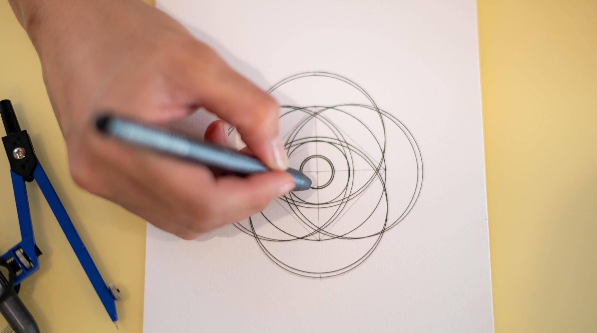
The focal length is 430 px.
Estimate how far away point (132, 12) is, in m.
0.342
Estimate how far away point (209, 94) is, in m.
0.302
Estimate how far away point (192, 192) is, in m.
0.284
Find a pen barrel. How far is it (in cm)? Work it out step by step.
Location: (191, 149)
Opposite edges: (96, 122), (309, 183)
Size in the image = sqrt((309 - 96)**2 + (183 - 122)**2) = 222 px
Real size ~ 12.0 cm
Depth = focal length * real size / size in the image = 430 * 12.0 / 222 = 23.2 cm
